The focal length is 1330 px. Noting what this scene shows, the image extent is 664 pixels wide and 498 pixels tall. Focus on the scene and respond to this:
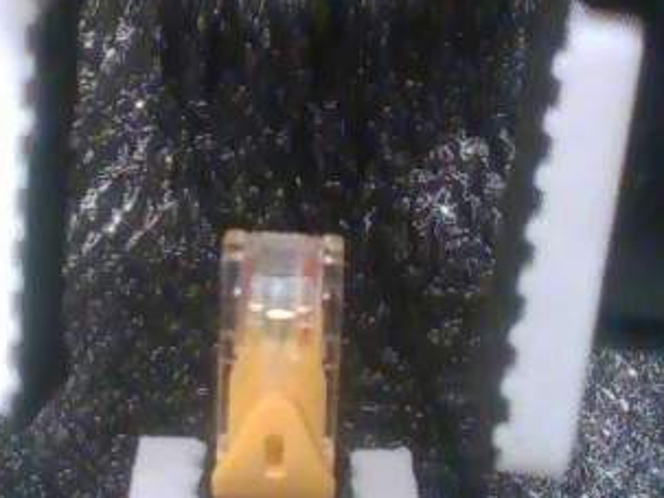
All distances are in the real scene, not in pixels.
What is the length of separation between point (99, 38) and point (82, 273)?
0.234 feet

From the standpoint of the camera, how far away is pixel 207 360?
0.395m

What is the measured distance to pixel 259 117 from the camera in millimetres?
398

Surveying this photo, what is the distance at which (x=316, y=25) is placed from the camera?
15.67 inches

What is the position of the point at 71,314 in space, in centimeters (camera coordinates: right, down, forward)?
(-7.8, 2.0, 39.9)

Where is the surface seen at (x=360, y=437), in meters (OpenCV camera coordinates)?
(0.008, 0.055, 0.391)

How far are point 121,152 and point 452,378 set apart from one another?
119 millimetres

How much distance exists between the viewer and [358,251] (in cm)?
39.5

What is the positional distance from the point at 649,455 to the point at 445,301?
0.072m

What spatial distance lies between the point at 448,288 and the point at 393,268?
1.7cm

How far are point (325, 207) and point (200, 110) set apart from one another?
0.048m

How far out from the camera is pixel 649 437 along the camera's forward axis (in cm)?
38.9

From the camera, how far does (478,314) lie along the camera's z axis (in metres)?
0.393

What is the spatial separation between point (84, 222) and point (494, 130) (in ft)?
0.412

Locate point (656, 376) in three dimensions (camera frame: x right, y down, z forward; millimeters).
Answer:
(93, 36, 390)

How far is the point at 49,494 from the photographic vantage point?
396mm

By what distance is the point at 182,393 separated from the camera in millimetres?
395

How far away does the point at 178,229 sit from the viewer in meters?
0.398
